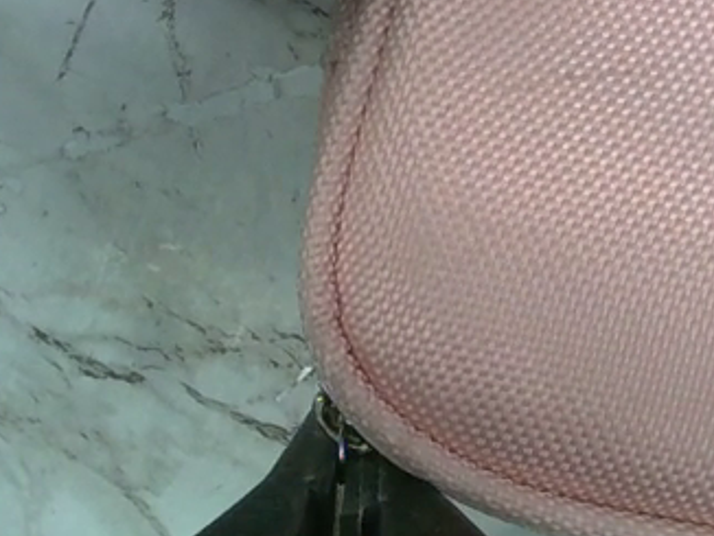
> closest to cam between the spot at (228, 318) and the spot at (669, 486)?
spot at (669, 486)
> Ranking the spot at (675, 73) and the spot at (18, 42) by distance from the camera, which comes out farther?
spot at (18, 42)
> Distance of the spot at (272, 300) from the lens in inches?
8.1
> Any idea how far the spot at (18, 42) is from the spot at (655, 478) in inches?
6.9
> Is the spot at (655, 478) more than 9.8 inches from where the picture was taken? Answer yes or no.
no
